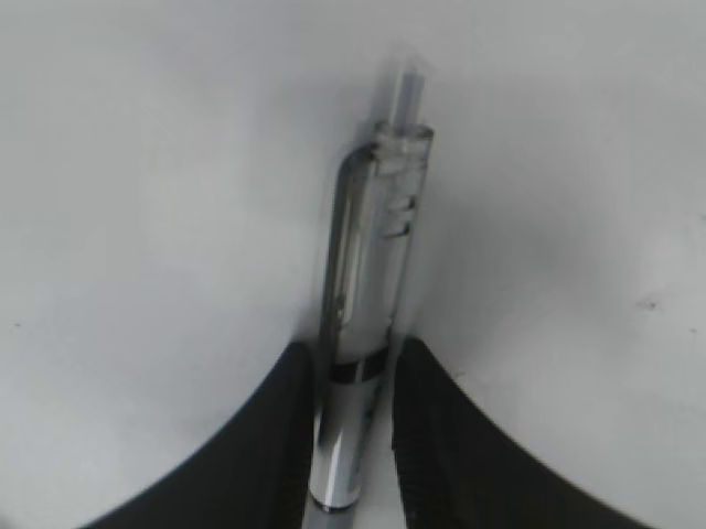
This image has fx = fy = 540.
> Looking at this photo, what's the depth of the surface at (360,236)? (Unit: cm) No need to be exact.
About 10 cm.
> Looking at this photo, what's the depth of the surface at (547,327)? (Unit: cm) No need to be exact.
About 12 cm.
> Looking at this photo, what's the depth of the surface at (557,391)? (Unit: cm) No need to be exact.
About 12 cm.
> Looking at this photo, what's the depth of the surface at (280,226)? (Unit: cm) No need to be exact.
About 11 cm.
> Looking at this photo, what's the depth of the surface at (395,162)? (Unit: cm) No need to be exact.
About 10 cm.
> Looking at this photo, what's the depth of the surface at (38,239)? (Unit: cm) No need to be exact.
About 11 cm.
